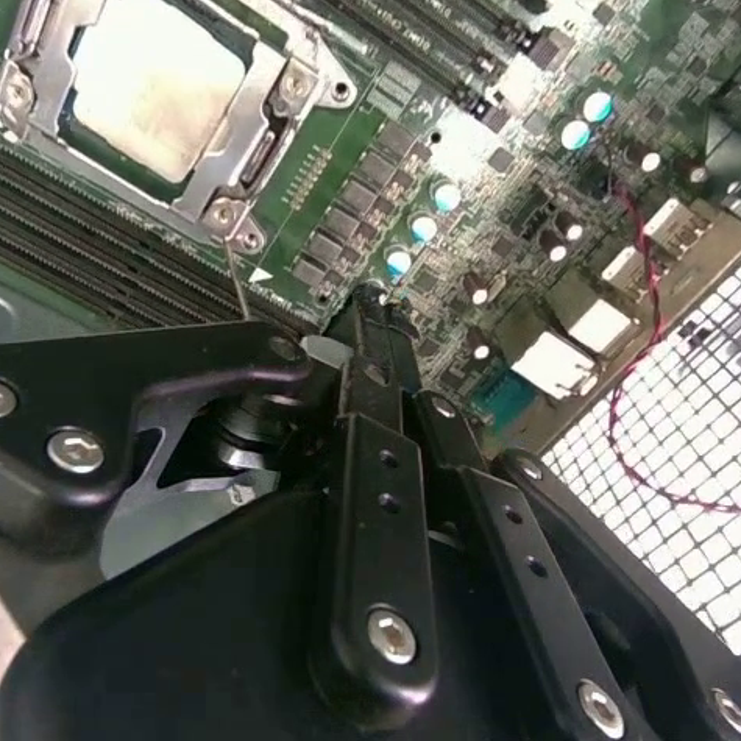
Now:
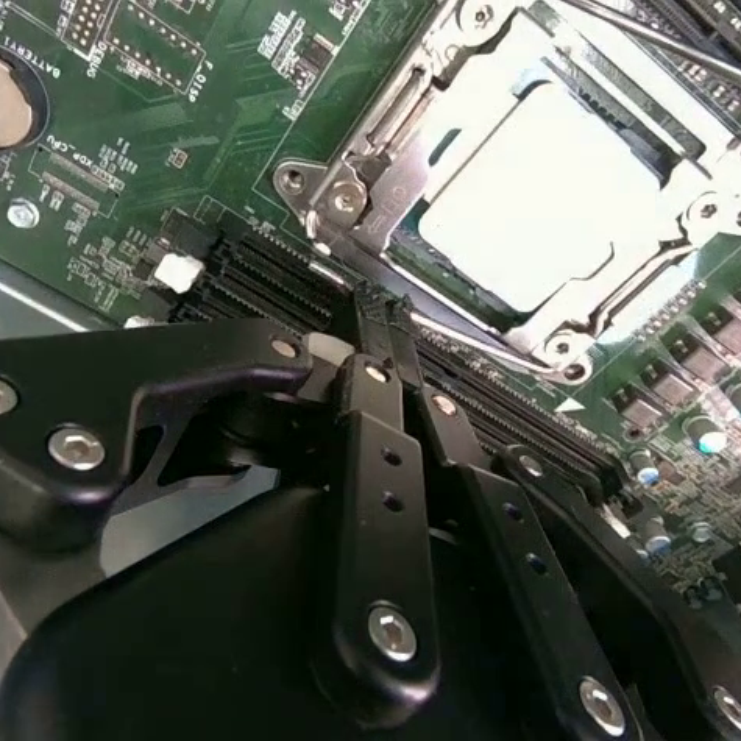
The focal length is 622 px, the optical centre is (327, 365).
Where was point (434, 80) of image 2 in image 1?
out of view
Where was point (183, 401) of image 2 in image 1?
on the gripper
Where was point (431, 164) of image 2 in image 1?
[71, 57]
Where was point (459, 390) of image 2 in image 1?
[161, 263]
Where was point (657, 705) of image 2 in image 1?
on the gripper
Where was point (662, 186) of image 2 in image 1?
[247, 66]
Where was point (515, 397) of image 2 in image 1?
[212, 269]
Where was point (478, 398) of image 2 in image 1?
[182, 272]
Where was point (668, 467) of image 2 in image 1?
hidden
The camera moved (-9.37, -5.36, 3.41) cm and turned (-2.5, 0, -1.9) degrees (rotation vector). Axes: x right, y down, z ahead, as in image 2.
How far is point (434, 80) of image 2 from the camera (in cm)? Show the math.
In image 1: out of view, so can't triangulate
Estimated depth ~ 13.0 cm
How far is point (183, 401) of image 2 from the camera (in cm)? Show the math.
In image 1: it moves with the camera, so can't triangulate
Estimated depth ~ 9.2 cm
